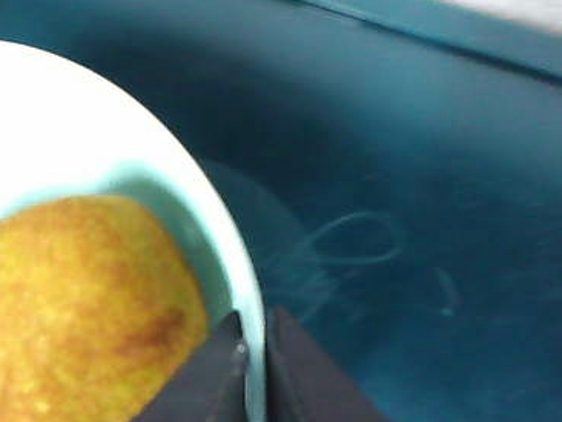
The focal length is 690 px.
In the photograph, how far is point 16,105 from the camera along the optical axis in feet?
0.465

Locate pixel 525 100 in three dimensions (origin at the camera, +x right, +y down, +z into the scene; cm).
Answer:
(6.1, -2.8, 17.4)

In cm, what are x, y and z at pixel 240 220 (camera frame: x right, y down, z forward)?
(-1.1, 0.2, 18.0)

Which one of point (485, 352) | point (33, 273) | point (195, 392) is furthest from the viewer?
point (485, 352)

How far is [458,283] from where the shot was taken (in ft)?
0.564

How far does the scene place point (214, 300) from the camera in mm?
139

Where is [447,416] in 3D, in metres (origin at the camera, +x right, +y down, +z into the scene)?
(0.039, 0.048, 0.169)

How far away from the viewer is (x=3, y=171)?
0.156 meters

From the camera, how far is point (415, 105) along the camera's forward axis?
17.8cm

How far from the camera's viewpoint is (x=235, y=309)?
11.4 cm

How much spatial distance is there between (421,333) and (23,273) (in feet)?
0.310

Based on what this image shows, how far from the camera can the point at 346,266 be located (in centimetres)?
17.6

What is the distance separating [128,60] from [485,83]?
9.6 cm

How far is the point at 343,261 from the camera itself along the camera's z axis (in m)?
0.176

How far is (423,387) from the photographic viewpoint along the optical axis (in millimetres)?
170

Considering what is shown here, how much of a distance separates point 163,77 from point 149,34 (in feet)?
0.044

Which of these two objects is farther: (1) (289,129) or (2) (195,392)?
(1) (289,129)

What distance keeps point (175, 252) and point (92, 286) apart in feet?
0.065

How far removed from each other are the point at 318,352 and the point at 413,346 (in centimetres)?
7.3

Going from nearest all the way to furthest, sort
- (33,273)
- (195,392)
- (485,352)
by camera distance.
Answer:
(195,392)
(33,273)
(485,352)

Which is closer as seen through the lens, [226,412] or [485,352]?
[226,412]

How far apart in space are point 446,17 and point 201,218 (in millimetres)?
93

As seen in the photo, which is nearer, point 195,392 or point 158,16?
point 195,392
